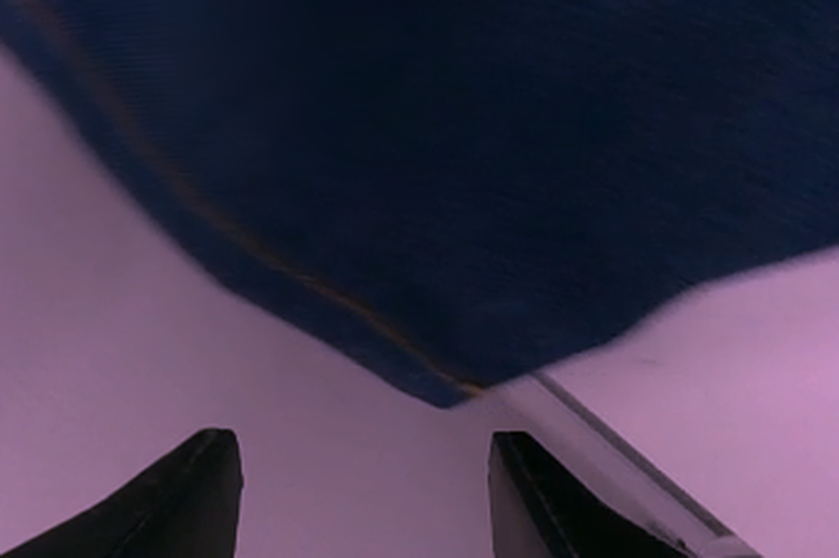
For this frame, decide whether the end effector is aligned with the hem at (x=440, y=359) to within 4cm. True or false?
True
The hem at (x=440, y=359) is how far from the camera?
17.5cm
